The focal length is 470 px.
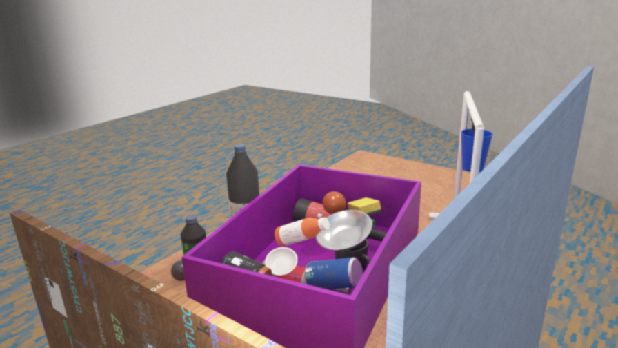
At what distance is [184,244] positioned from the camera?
1248 millimetres

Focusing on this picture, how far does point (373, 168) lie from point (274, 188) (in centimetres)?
67.7

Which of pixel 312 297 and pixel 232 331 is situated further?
pixel 312 297

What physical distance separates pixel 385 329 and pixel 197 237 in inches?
20.74

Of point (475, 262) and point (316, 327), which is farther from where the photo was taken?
point (316, 327)

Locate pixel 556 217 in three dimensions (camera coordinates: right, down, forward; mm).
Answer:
(808, 143, 1548)

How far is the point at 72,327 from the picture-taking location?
3.276 feet

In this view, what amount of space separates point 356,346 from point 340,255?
0.277 metres

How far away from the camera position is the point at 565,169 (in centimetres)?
147.6

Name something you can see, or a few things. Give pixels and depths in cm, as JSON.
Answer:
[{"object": "sponge", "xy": [365, 206], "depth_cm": 131.8}, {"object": "ball", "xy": [334, 202], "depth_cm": 134.1}, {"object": "bowl", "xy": [281, 261], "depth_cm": 119.4}]

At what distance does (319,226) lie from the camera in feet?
3.790

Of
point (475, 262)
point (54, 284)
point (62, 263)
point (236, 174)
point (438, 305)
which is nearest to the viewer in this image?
point (438, 305)

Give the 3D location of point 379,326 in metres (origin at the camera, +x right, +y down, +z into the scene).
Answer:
(0.159, 0.342, 1.069)

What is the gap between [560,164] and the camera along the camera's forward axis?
4.412 feet

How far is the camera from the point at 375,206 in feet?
4.350

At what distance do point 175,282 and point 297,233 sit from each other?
0.356 metres

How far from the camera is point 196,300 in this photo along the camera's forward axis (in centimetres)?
107.3

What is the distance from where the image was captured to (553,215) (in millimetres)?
1460
